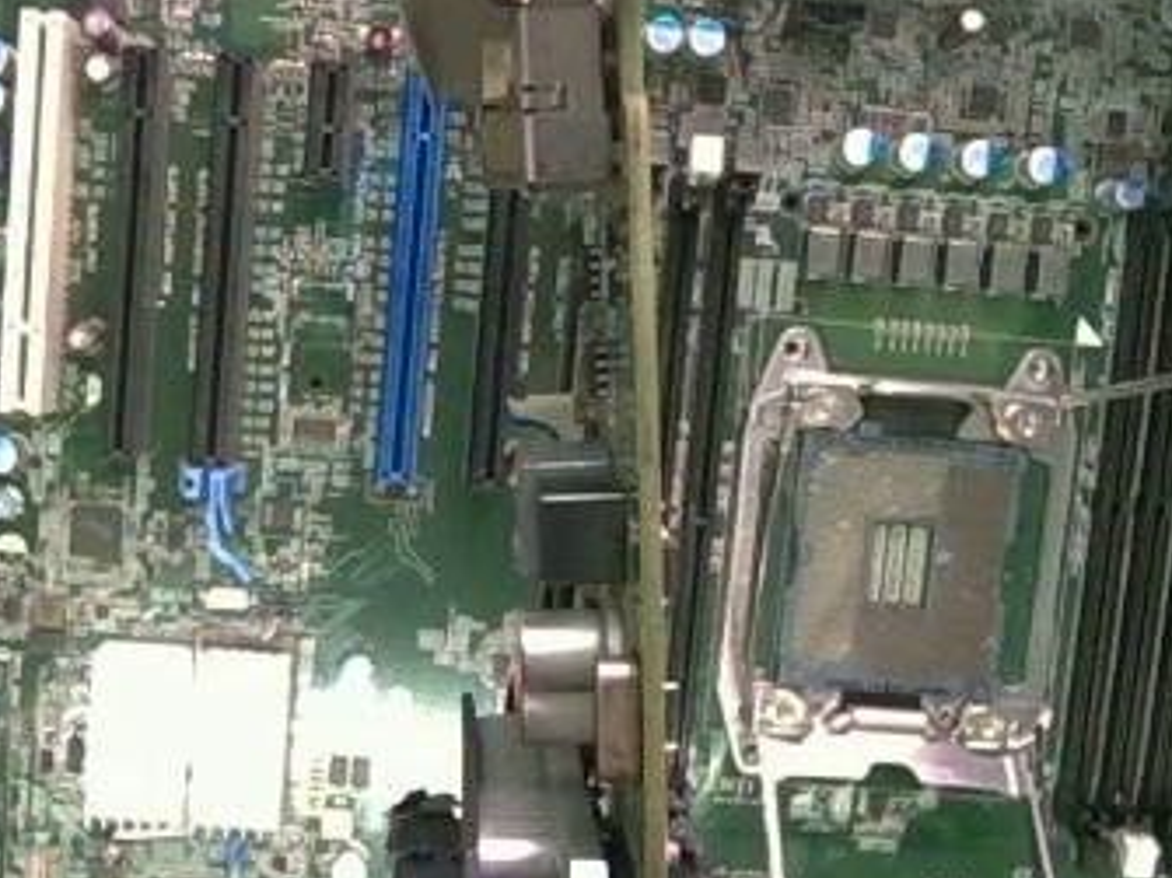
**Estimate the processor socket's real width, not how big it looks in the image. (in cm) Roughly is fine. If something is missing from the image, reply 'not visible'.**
8 centimetres

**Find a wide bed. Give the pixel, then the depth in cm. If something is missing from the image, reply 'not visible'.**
not visible

